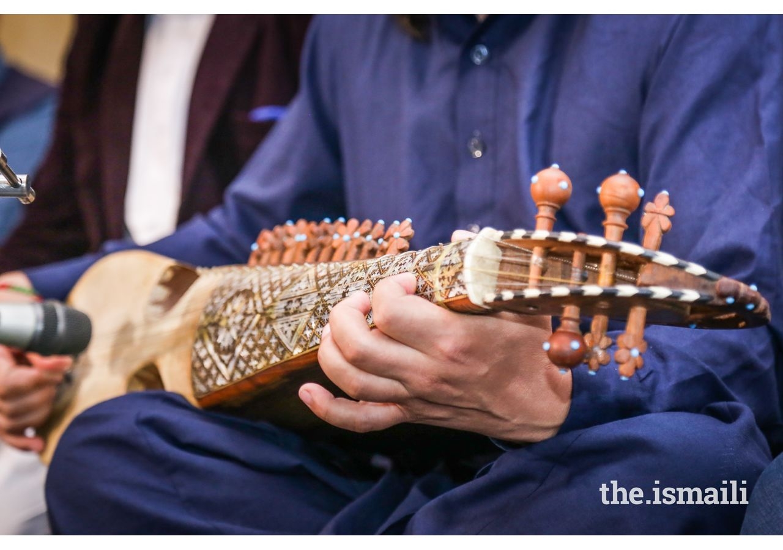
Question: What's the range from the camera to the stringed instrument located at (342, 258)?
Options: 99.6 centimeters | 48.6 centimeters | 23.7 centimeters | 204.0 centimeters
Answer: 99.6 centimeters

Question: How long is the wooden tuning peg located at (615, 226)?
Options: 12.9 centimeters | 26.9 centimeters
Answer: 12.9 centimeters

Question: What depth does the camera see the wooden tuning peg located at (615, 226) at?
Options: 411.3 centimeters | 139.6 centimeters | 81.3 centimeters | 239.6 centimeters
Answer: 81.3 centimeters

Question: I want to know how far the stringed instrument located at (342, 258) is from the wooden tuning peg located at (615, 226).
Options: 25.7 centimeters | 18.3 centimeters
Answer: 25.7 centimeters

